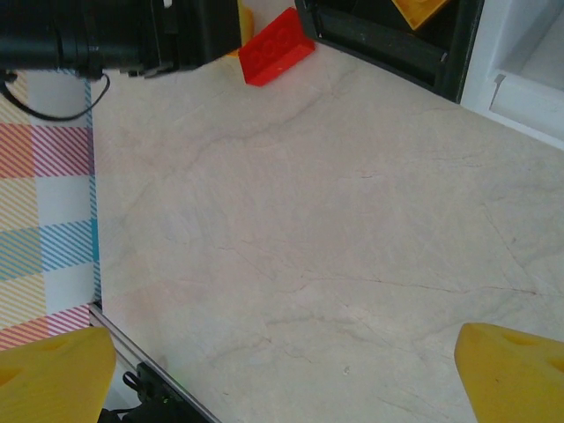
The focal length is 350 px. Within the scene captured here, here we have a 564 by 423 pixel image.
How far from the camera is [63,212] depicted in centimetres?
62.9

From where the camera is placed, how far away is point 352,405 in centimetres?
29.7

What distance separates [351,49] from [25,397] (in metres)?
0.23

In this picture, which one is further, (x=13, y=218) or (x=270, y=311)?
(x=13, y=218)

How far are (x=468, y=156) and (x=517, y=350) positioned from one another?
0.17 meters

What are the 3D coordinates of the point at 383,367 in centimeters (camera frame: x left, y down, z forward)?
(-8.4, 12.3, 27.2)

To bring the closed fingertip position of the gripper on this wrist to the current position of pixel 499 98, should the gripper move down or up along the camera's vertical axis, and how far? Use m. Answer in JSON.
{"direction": "up", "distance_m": 0.090}

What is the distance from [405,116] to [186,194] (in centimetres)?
27.5

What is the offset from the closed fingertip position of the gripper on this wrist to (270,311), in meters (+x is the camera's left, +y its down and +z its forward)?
(0.008, 0.064, 0.256)

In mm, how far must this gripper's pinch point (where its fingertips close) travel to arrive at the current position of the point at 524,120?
156

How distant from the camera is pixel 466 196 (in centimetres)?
21.7

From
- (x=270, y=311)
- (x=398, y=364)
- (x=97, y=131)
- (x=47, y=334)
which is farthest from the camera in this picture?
(x=47, y=334)

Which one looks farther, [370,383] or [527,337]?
[370,383]

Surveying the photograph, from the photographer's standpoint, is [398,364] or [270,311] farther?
[270,311]

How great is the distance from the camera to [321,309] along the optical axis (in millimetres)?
306

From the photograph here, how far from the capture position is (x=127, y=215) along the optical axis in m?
0.53

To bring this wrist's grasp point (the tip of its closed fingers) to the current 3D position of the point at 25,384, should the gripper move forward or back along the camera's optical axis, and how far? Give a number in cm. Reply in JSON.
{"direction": "back", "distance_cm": 2.9}

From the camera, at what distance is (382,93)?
0.24 meters

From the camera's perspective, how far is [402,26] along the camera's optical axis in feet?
0.73

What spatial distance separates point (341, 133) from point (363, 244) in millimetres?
88

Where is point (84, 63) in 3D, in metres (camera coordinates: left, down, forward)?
(0.134, -0.103, 0.238)

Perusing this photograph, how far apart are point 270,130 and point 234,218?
10.3 centimetres

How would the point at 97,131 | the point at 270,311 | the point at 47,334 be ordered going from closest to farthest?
the point at 270,311, the point at 97,131, the point at 47,334

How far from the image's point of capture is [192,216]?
0.42 meters

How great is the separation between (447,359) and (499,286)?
6.5 cm

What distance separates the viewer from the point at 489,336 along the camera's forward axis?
79 mm

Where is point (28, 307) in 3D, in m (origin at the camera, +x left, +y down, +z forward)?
(0.450, 0.171, 0.619)
